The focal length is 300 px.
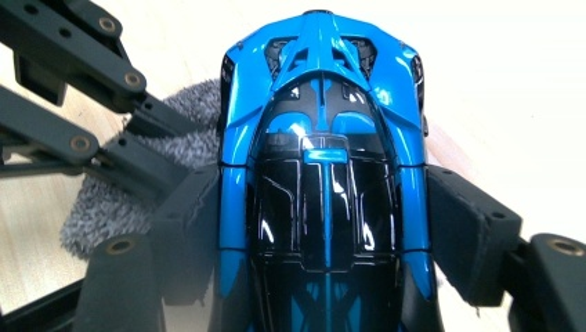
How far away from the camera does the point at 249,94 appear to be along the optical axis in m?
0.086

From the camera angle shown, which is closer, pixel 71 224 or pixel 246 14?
pixel 71 224

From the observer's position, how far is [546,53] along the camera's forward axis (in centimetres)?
24.3

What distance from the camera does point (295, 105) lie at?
0.276ft

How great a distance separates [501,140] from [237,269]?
21.7cm

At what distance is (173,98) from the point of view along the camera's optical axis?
13.2cm

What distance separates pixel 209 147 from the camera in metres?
0.121

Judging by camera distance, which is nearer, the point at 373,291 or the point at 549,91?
the point at 373,291

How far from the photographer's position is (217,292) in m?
0.075

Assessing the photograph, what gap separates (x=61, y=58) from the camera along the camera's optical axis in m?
0.102

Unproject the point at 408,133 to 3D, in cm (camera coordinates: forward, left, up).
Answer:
(8.1, -3.1, 0.9)

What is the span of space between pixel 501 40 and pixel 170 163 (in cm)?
28.1

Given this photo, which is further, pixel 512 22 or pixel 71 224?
pixel 512 22

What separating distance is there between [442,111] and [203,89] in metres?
0.175

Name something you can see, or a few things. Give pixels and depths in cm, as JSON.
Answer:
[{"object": "car", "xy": [325, 104], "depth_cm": 8.4}]

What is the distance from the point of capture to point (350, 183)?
0.074m

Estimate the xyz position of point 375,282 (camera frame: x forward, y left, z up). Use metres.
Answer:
(0.071, -0.020, -0.028)

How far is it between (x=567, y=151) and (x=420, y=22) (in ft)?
0.487
